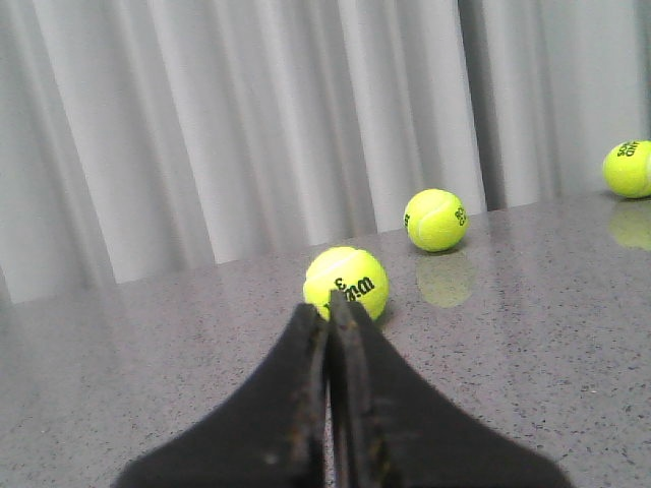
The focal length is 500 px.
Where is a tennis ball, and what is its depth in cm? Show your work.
Location: (349, 269)
Endpoints: (304, 283), (387, 282)
Size in the image = sqrt((387 - 304)^2 + (283 - 282)^2) = 83 px
Physical size: about 6.6 cm
Distance from the camera = focal length * physical size / size in the image = 500 * 6.6 / 83 = 39.8 cm
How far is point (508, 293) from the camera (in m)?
0.41
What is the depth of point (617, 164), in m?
0.57
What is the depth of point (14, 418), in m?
0.38
